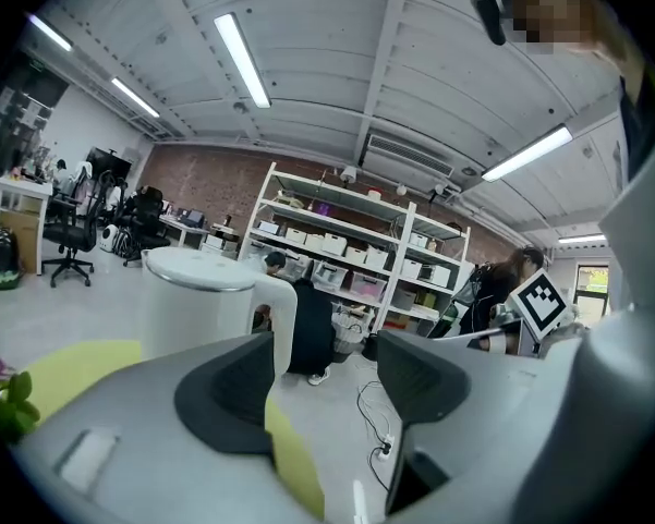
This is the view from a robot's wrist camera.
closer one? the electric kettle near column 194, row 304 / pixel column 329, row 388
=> the electric kettle near column 194, row 304
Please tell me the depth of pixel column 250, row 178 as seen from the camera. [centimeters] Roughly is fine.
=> 255 cm
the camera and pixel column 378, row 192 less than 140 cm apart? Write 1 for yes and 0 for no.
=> 0
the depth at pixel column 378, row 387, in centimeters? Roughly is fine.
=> 121 cm
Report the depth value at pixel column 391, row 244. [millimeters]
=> 2234 mm
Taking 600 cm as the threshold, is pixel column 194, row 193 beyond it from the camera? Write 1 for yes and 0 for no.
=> 0
